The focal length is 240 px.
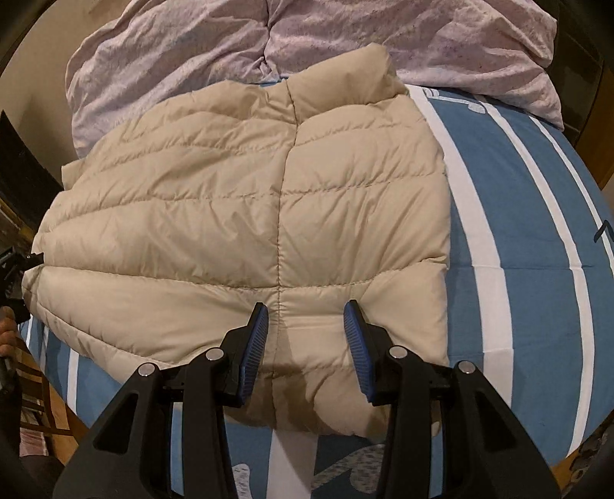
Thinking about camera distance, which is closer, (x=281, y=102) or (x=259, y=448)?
(x=259, y=448)

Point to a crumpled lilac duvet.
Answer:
(345, 42)

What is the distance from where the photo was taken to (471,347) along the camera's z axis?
4.74 inches

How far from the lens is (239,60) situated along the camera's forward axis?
0.304 meters

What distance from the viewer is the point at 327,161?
0.135 metres

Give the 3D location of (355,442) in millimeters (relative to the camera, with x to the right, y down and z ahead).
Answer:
(29, 112, 100)

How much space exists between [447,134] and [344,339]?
25.2 cm

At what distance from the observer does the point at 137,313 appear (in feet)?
0.373

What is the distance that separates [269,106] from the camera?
16.8 centimetres

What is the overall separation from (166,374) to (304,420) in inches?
2.88

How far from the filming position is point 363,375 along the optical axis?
75 mm

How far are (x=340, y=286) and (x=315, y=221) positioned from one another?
3.7cm

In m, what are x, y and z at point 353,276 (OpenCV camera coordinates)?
(0.025, 0.014, 0.122)

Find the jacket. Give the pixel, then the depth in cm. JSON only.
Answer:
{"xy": [238, 200], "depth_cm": 13.4}

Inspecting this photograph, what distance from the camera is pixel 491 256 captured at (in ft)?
0.474

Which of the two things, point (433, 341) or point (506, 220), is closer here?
point (433, 341)

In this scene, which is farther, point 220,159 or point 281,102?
point 281,102

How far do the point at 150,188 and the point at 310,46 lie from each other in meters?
0.332

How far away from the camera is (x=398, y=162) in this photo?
0.400 feet
